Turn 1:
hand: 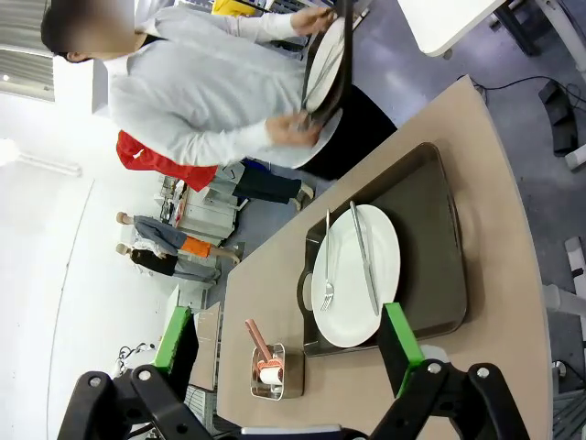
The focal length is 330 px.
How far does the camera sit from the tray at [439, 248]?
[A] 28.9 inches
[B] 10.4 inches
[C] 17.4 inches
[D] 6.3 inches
C
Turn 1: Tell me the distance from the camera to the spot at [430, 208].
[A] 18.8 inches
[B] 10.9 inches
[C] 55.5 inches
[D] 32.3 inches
A
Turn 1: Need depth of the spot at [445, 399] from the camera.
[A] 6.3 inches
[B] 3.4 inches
B
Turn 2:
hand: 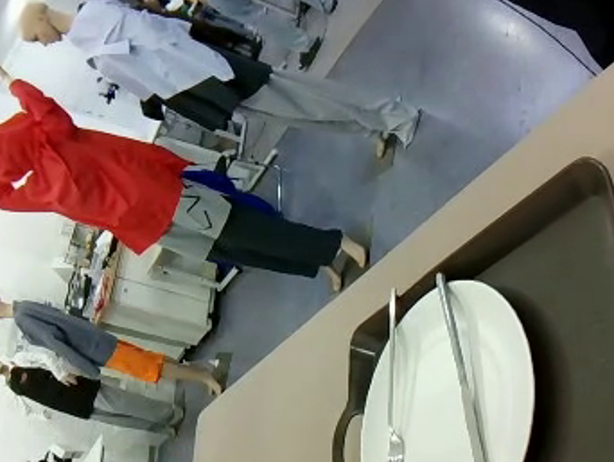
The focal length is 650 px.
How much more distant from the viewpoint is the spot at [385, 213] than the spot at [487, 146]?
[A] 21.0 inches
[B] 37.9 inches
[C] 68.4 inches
A
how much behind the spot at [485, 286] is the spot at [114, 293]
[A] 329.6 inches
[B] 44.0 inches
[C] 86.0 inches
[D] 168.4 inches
D
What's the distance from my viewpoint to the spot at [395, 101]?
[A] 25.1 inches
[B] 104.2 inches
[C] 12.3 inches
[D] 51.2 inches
B
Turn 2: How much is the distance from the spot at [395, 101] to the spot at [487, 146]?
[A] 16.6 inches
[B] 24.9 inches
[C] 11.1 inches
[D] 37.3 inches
B
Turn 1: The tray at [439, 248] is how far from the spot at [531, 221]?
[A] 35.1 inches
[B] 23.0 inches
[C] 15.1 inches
A
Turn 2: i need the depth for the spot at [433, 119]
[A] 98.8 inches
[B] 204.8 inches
A
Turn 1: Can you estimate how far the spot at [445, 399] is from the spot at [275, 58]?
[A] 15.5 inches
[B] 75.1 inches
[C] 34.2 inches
C
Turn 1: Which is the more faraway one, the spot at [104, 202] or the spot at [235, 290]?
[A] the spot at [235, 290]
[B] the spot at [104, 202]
B
